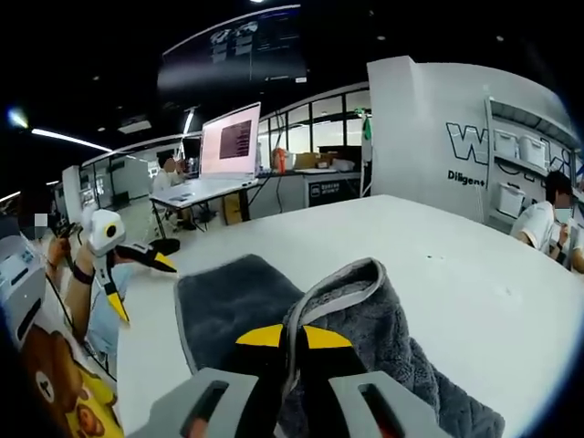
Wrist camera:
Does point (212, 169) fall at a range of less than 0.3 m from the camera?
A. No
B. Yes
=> A.
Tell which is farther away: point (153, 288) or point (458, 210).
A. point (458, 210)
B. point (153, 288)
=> A.
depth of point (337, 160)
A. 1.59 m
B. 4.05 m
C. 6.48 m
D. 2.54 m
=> D.
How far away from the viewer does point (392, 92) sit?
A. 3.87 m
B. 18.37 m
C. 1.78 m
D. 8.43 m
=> C.
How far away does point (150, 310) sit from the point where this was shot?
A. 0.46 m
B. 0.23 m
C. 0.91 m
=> B.
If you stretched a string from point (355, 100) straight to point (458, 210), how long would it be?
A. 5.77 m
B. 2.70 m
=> B.
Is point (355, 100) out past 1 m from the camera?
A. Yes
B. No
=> A.
